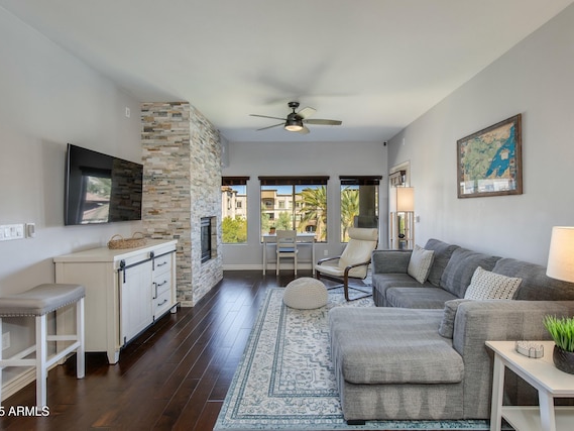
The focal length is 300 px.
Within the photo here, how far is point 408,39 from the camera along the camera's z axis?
2527mm

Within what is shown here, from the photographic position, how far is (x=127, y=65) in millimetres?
3086

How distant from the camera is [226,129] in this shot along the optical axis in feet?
18.2

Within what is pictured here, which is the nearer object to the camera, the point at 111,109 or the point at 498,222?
the point at 498,222

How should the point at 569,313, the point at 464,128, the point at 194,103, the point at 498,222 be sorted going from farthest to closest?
the point at 194,103, the point at 464,128, the point at 498,222, the point at 569,313

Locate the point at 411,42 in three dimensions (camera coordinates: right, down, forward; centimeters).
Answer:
(108, -150, 257)

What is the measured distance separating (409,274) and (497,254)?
1.11 metres

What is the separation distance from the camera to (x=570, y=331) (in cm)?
140

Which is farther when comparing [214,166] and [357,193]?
[357,193]

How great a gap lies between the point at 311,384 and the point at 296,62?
284 centimetres

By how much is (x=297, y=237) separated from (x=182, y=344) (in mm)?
3521

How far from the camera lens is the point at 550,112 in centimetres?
226

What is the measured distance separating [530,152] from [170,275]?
396cm

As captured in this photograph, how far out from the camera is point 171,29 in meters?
2.46

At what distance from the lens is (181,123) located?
4125 millimetres

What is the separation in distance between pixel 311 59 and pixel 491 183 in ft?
7.13

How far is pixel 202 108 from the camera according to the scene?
4.34 m

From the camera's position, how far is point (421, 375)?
1.71 m

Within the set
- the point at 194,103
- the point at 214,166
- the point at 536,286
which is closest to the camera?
the point at 536,286

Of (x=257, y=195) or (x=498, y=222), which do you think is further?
(x=257, y=195)

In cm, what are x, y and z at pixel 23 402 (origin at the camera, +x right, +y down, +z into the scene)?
(-181, 129, 215)

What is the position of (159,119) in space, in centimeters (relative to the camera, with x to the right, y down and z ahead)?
(-171, -129, 414)

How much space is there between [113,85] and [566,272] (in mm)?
4385
